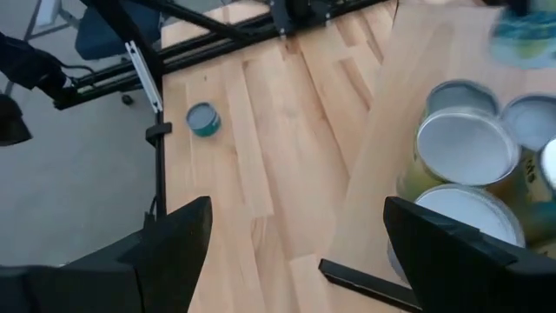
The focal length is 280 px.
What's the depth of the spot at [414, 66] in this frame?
~374 millimetres
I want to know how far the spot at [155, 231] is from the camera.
~75 millimetres
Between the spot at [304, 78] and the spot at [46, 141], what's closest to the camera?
The spot at [304, 78]
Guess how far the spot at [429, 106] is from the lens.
~285 millimetres
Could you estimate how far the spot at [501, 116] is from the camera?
~262 millimetres
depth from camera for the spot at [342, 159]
~492 millimetres
